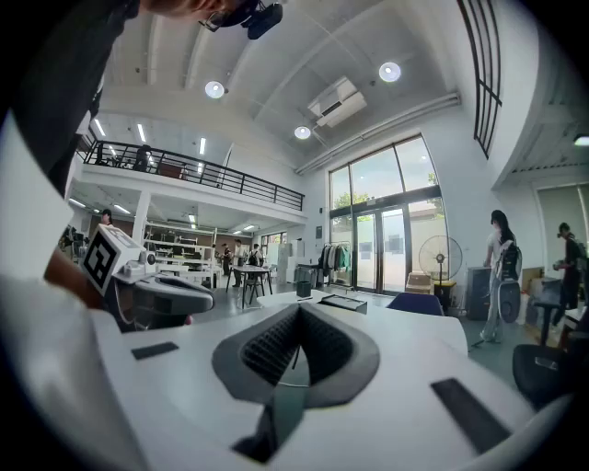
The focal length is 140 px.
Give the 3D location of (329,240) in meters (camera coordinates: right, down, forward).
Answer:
(1.144, 0.282, 5.043)

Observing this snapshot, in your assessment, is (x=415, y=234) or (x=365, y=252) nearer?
(x=415, y=234)

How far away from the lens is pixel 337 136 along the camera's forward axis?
4.648m

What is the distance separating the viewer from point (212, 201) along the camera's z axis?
12.140 ft

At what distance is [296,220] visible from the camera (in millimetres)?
5450

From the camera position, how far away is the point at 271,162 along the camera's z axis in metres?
5.482

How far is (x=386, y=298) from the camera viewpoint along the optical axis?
10.435 ft

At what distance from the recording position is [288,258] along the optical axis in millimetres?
5588

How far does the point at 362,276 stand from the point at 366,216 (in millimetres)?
1900

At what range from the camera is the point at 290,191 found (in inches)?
220.92

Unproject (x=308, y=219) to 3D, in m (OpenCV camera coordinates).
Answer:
(0.405, -0.555, 5.651)

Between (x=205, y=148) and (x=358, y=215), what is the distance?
7441 mm

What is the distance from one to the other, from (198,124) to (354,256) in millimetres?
7598

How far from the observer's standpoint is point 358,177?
14.865ft

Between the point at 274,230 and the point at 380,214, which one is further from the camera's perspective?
the point at 274,230

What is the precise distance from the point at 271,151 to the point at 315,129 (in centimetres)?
203.0

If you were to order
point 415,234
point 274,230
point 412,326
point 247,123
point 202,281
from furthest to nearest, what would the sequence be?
point 274,230, point 247,123, point 202,281, point 415,234, point 412,326

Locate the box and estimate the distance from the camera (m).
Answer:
(342,301), 0.795 m
